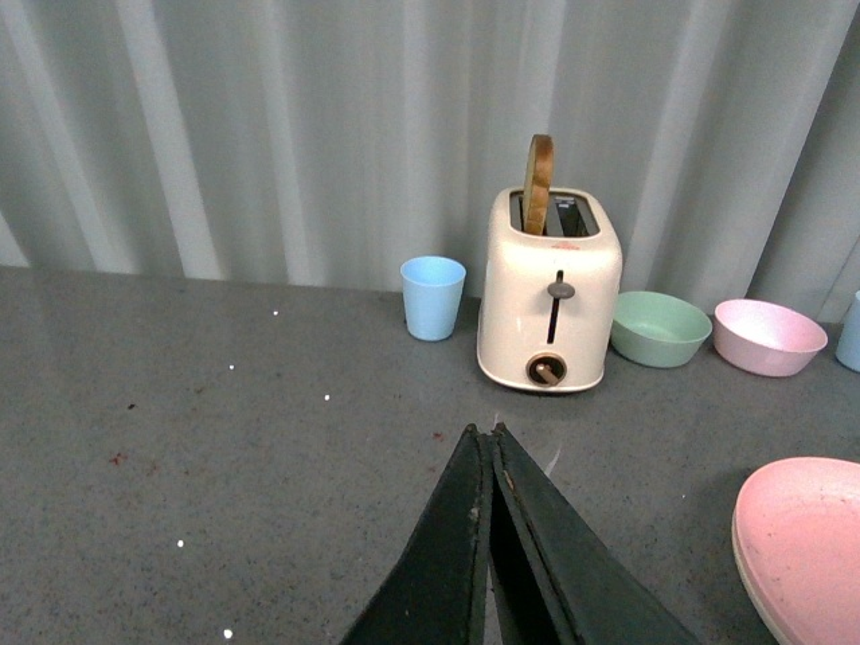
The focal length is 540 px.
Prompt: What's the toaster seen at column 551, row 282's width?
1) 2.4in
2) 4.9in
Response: 2

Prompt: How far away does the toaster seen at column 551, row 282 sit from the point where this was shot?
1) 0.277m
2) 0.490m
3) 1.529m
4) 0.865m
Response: 2

